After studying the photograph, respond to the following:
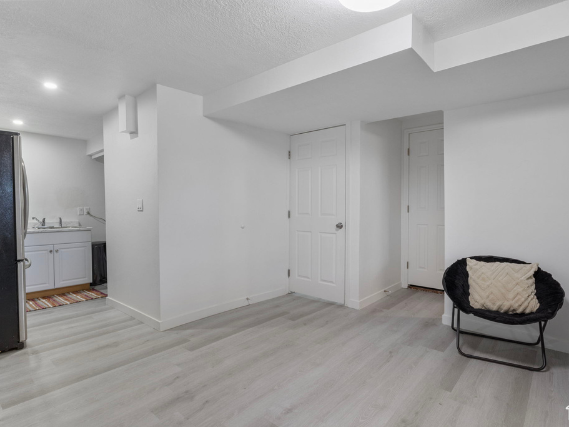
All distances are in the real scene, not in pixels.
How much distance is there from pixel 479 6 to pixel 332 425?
2.43 metres

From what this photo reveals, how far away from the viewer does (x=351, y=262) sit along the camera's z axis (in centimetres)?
367

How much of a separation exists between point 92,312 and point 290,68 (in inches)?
127

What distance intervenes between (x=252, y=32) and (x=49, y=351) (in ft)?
9.32

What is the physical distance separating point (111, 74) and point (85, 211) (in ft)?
10.5

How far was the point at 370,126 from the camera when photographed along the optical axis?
3783 millimetres

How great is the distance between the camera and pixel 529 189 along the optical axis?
2.74 m

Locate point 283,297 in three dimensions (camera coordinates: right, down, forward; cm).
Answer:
(-1, 104, 410)

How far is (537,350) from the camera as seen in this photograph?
104 inches

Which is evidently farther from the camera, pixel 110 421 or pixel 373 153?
pixel 373 153

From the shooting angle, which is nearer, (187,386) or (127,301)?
(187,386)

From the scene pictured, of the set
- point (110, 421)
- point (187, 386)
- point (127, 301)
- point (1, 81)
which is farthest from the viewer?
point (127, 301)

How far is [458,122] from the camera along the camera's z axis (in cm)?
306

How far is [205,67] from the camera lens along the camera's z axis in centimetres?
264

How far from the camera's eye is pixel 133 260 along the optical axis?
10.9 feet

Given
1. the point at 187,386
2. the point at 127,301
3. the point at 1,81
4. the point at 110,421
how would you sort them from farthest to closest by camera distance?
the point at 127,301 > the point at 1,81 > the point at 187,386 > the point at 110,421

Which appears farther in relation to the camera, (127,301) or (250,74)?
(127,301)

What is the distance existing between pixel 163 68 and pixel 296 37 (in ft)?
3.75

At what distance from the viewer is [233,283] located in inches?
143

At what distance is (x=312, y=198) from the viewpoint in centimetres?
404

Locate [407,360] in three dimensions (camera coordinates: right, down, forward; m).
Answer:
(0.90, 1.08, 2.45)

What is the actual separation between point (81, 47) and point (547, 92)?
138 inches

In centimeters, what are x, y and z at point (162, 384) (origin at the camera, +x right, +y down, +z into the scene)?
(-78, 109, 208)
